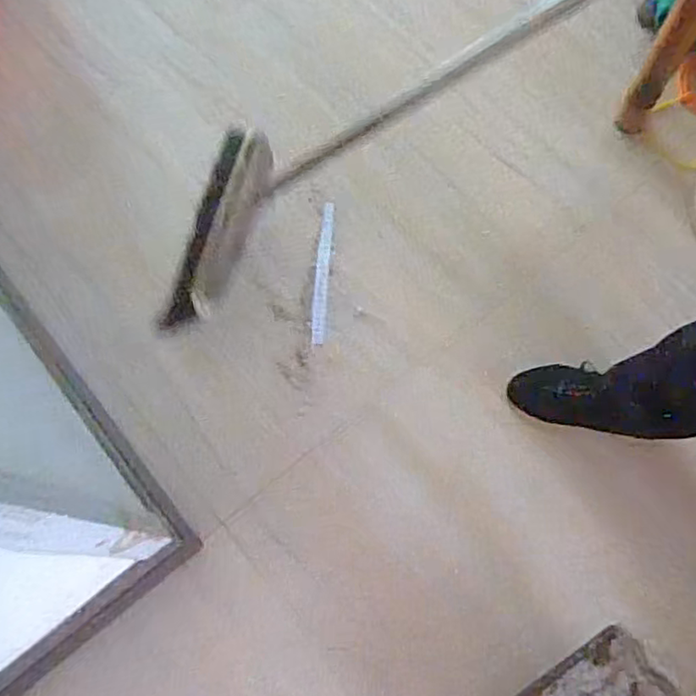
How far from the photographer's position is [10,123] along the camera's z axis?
48.09 inches

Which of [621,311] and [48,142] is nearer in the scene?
[621,311]

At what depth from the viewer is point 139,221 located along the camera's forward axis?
1294 millimetres

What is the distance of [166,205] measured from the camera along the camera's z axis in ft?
4.373

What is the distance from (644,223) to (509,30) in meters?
0.669

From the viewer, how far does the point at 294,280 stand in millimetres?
1084

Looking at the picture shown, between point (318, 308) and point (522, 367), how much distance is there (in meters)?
0.349

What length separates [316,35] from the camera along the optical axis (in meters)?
1.449

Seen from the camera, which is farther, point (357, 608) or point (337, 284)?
point (337, 284)

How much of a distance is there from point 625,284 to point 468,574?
54.0 centimetres

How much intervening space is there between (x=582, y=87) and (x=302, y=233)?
0.567m

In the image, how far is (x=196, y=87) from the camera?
139.7cm

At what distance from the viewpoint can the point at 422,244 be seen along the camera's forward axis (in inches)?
44.72

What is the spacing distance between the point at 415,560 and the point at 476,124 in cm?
77.2

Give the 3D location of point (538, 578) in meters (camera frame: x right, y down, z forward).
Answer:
(0.299, 0.361, 1.006)

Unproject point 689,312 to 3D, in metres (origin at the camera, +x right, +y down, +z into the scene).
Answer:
(0.547, -0.056, 1.031)

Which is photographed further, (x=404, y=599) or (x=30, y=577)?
(x=404, y=599)

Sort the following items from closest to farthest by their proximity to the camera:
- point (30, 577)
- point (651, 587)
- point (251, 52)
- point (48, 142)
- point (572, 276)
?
point (30, 577) → point (651, 587) → point (572, 276) → point (48, 142) → point (251, 52)

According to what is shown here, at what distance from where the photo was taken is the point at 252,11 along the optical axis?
1405mm

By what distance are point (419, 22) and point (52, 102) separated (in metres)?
0.818

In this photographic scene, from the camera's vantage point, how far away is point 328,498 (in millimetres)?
1036

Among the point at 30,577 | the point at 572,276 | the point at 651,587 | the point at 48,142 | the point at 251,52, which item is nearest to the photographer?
the point at 30,577

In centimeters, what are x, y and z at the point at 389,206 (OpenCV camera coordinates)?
(7.5, -25.4, 115.7)
